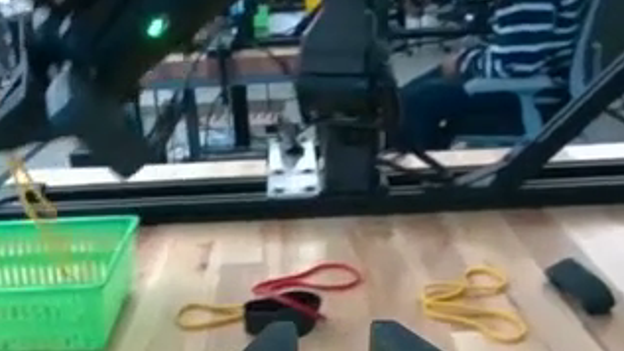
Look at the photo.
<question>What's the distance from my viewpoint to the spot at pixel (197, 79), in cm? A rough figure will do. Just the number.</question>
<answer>162</answer>
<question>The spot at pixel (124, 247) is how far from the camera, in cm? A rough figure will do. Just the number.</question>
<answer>44</answer>
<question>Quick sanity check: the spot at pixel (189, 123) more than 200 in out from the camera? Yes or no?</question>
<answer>No.</answer>
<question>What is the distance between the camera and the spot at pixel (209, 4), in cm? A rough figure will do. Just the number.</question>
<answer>36</answer>
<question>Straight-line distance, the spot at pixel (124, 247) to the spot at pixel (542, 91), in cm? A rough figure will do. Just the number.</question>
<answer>148</answer>
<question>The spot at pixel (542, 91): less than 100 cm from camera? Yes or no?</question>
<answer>No.</answer>
